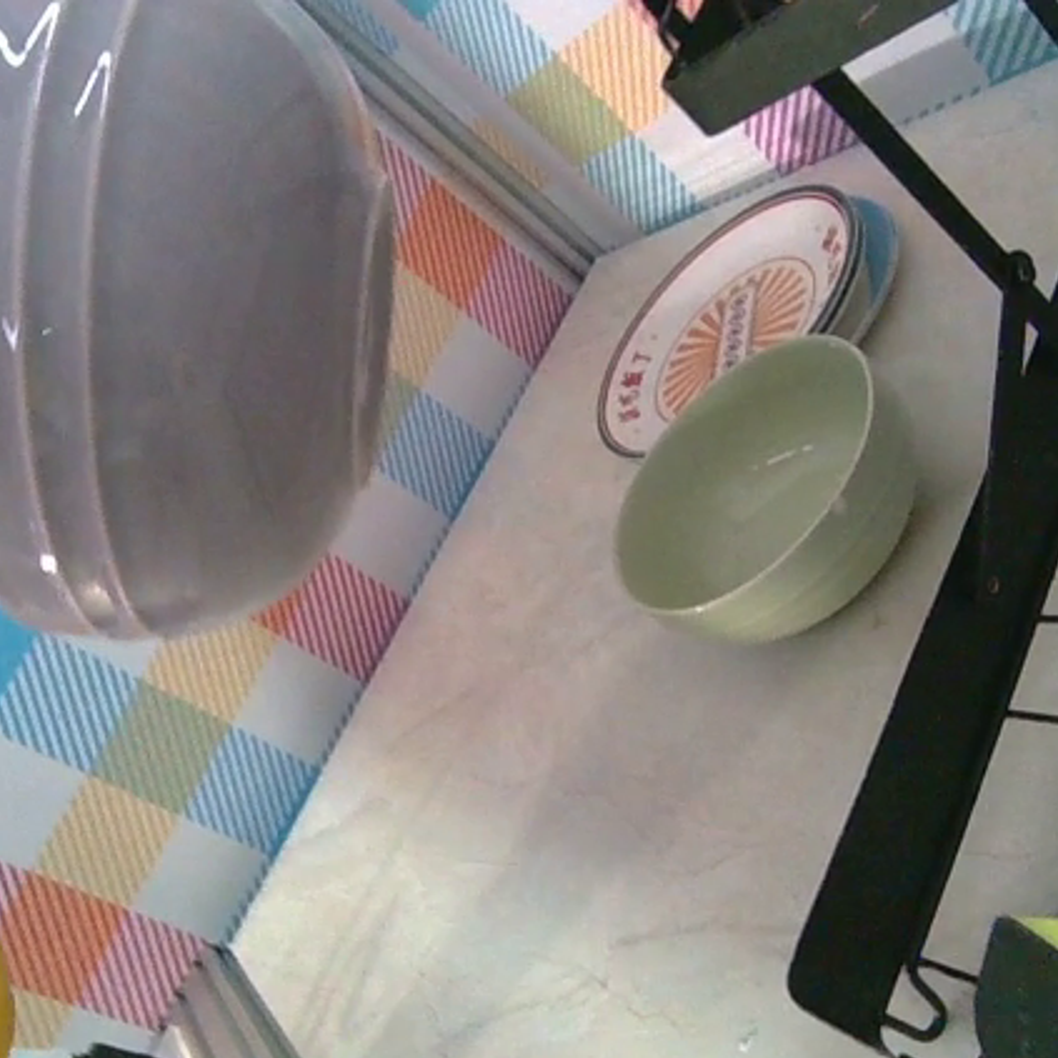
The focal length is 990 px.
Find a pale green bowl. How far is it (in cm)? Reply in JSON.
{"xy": [769, 488], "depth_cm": 51.2}
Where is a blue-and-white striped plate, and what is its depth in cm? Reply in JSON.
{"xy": [869, 251], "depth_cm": 55.6}
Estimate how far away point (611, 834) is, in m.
0.51
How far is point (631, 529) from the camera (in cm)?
50.9
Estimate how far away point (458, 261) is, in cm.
92.5
